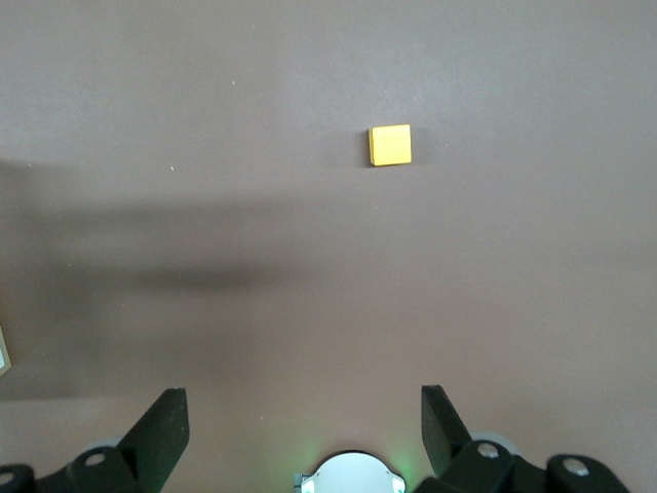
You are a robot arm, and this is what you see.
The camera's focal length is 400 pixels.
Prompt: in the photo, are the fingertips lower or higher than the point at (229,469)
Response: The fingertips are higher in the photo.

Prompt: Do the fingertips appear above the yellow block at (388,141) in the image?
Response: No.

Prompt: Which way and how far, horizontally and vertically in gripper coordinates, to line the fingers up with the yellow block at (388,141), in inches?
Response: Move 4 in to the right and 6 in up.

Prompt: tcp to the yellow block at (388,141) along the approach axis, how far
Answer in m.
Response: 0.38 m more.

